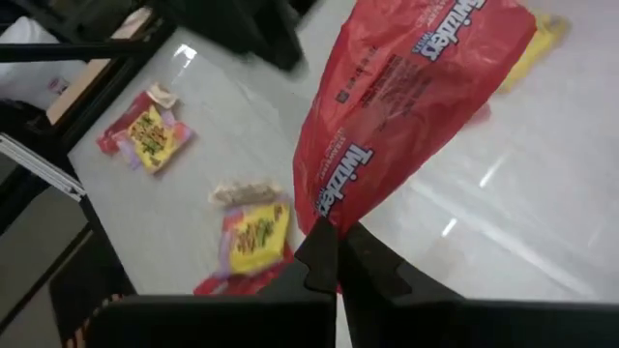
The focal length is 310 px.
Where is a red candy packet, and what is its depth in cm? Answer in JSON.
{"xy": [406, 107], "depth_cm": 9.0}
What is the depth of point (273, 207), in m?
0.311
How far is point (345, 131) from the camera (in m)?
0.097
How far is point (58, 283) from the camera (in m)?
1.782
